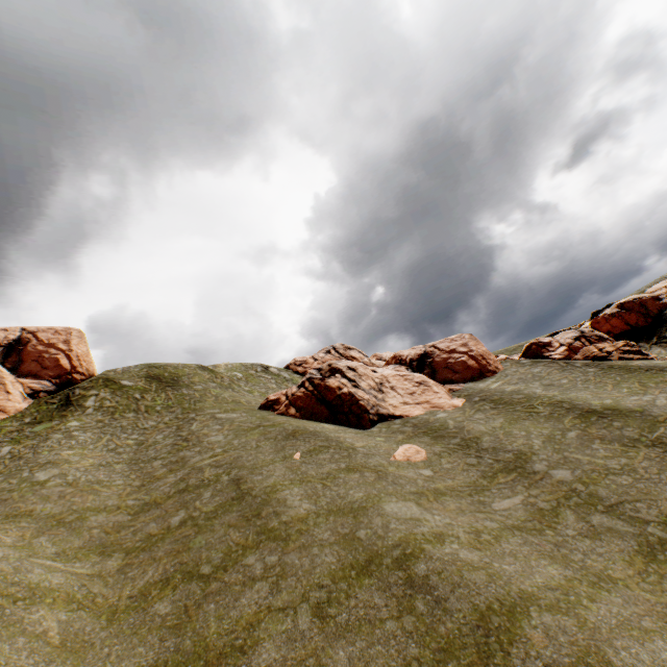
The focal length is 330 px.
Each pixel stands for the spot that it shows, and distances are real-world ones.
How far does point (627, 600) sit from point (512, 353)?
51948mm

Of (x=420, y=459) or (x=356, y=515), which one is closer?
(x=356, y=515)

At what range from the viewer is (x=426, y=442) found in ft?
74.3

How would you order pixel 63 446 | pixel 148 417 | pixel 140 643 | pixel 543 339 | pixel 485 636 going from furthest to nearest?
pixel 543 339
pixel 148 417
pixel 63 446
pixel 140 643
pixel 485 636

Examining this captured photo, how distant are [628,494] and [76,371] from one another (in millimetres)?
50590

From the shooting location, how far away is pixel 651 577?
1080cm

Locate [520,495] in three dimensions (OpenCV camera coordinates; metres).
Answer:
(8.91, 7.72, 15.88)

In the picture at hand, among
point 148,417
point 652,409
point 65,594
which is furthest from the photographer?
point 148,417

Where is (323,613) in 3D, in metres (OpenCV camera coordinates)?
(-0.31, 8.67, 10.33)

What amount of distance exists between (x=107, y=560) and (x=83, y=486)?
776 centimetres

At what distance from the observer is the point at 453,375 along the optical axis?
34.4 m

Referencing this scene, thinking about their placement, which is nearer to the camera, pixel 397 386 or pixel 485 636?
pixel 485 636

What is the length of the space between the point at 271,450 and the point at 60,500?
11.4 metres

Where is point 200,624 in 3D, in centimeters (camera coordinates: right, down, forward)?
(-420, 921, 1054)

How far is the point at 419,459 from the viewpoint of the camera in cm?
2059

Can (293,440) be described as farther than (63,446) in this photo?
No

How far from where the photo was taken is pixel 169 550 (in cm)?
1409

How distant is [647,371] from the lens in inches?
1003

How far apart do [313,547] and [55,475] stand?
18069 millimetres

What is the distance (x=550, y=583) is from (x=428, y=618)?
13.8ft

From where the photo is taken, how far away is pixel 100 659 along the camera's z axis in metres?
9.74

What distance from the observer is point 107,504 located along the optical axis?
1797 centimetres

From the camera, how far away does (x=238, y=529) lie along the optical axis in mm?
14477
